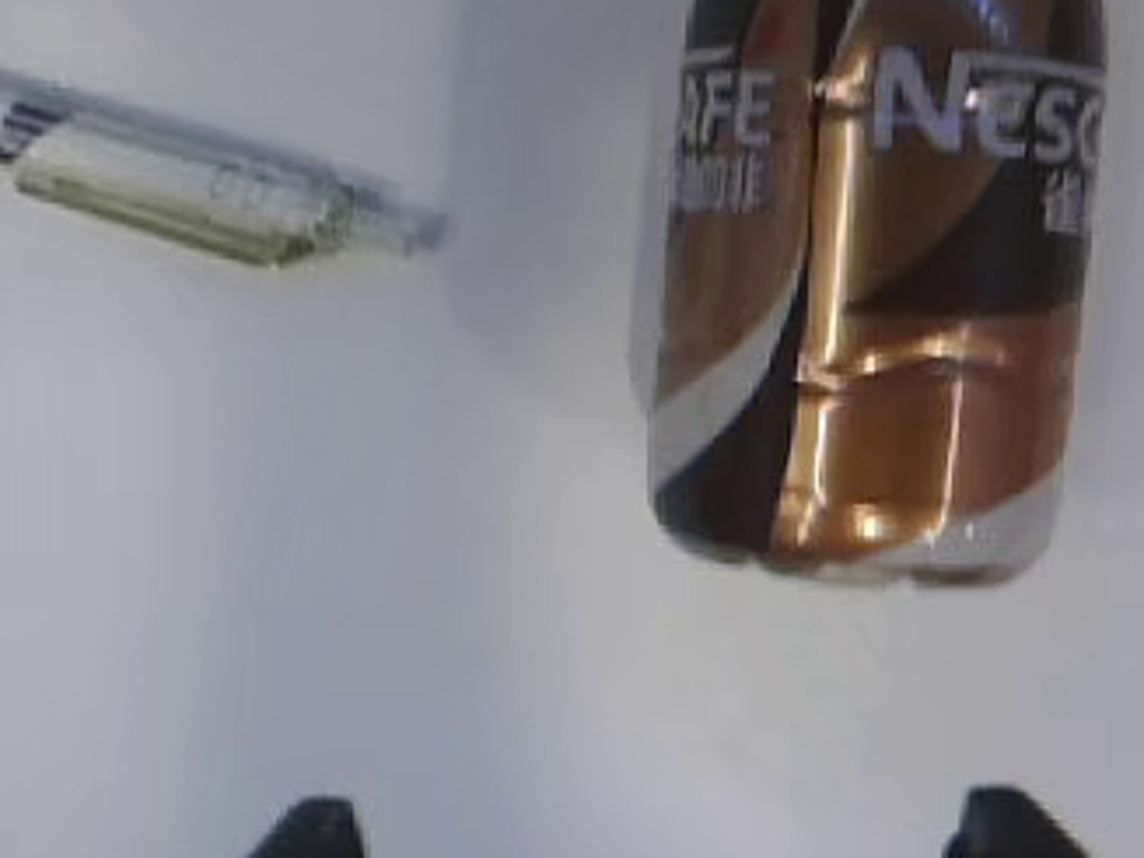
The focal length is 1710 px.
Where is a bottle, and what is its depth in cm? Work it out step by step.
Pixel: (886, 138)
Edges: (679, 122), (1097, 156)
Size in the image = √((1097 - 679)² + (156 - 122)²) = 419 px
Physical size ≈ 5.5 cm
Depth = focal length · physical size / size in the image = 1710 · 5.5 / 419 = 22.4 cm
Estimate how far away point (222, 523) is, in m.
0.275
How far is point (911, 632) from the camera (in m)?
0.282
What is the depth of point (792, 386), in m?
0.218
